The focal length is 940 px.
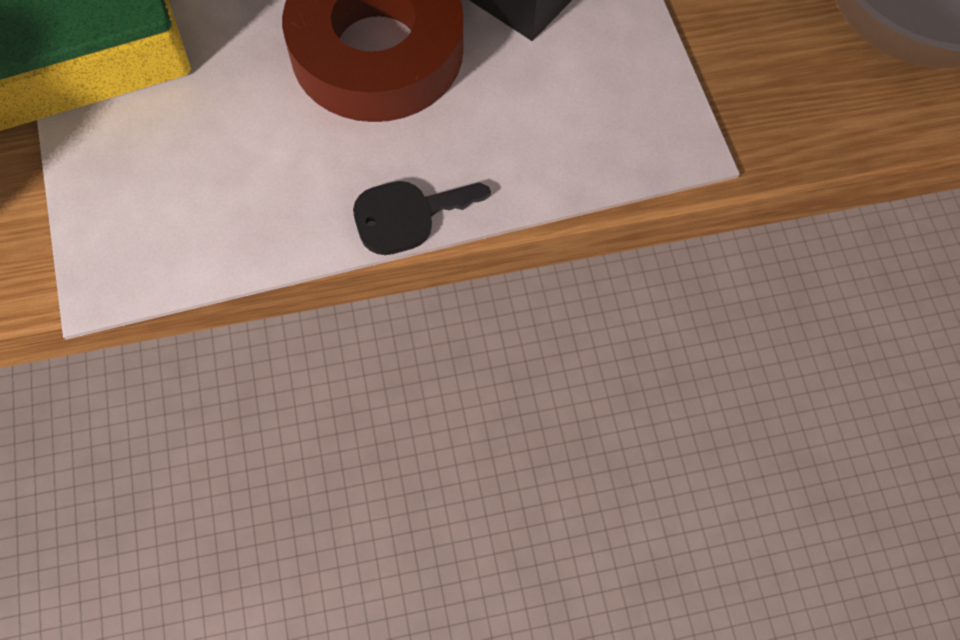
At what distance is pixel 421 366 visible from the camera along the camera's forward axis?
112.9cm

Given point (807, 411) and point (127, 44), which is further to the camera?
point (807, 411)

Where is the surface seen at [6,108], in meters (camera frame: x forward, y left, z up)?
(0.344, 0.174, 0.078)

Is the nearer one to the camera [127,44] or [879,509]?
[127,44]

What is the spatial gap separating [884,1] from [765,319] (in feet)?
2.653

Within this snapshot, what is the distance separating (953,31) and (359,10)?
239mm

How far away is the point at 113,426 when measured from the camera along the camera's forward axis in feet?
3.591

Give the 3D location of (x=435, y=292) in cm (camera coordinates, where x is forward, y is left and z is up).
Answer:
(116.5, 5.5, 3.4)

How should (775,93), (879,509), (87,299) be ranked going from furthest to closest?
(879,509) → (775,93) → (87,299)

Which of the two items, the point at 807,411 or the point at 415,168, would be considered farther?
the point at 807,411

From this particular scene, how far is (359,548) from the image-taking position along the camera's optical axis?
1047 mm

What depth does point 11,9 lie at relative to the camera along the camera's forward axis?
1.103ft

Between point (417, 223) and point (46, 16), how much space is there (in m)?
0.152

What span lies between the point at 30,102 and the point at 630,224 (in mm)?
226

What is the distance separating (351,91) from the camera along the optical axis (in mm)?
342

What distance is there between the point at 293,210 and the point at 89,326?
0.082 metres

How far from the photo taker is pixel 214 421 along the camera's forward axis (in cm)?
109.9

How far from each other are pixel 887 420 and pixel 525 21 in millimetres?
910

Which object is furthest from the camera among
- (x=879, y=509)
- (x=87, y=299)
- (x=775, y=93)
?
(x=879, y=509)

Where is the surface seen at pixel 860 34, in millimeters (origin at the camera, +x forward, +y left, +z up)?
(361, -147, 110)

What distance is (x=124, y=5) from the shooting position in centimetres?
33.8

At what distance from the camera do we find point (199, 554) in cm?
104.1

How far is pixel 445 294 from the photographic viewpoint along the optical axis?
116.5 centimetres
